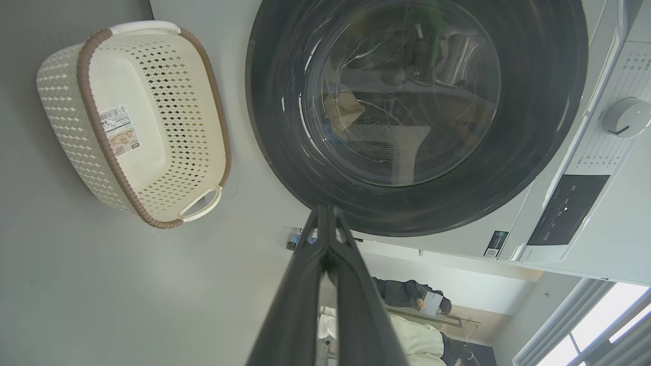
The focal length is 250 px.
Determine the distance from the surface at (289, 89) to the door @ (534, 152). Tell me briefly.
38.0 cm or so.
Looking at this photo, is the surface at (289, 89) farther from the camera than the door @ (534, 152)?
yep
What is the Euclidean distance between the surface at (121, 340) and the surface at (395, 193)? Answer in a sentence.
The distance is about 61.6 cm.
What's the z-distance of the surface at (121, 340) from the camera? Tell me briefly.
Roughly 47.4 cm.
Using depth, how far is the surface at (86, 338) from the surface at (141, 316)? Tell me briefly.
Around 11.6 cm.
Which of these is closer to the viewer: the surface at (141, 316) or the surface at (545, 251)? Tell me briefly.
the surface at (545, 251)
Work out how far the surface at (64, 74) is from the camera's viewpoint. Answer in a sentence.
It's about 23.8 cm away.
